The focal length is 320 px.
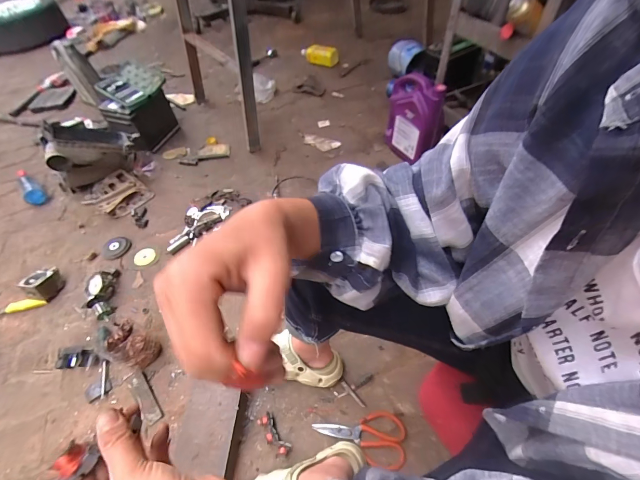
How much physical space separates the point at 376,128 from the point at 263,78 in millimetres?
501

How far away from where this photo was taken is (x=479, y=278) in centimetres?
29.6

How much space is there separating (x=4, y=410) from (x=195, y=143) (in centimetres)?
93.7

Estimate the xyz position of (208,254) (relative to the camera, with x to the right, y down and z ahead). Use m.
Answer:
(-0.062, 0.008, 0.175)

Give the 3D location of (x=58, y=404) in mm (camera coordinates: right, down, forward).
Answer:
(-616, 387, 744)

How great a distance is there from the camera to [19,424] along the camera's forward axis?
72.0 centimetres

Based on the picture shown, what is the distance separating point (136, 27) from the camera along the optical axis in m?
1.392

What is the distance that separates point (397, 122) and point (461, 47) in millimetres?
549

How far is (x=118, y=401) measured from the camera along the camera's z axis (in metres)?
0.746

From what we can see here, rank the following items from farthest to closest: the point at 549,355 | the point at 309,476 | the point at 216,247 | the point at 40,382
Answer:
the point at 40,382, the point at 309,476, the point at 549,355, the point at 216,247

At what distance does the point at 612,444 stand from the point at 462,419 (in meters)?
0.416

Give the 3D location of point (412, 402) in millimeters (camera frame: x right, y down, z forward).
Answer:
(216, 378, 734)

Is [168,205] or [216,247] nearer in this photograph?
[216,247]

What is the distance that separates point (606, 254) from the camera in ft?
0.628

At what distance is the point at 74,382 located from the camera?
770 mm

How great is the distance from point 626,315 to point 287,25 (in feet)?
6.051

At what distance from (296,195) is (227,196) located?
0.234 metres

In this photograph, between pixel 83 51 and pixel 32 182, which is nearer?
pixel 32 182

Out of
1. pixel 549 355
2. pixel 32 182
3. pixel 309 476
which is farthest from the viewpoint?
pixel 32 182

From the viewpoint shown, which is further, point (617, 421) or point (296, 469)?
point (296, 469)

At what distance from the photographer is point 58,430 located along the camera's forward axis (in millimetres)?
712

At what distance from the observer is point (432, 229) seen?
0.321m

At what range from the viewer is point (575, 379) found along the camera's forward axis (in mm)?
246
